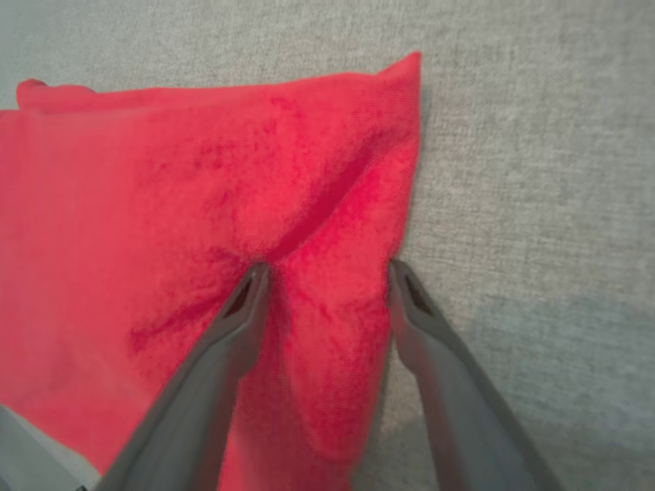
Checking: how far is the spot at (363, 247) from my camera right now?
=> 3.9 in
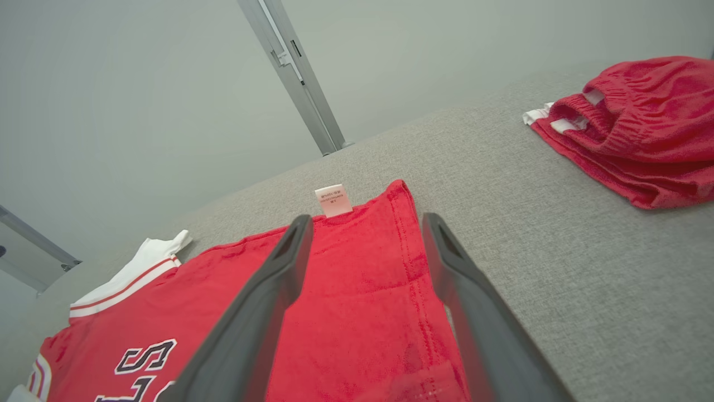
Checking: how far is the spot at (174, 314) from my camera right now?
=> 9.6 in
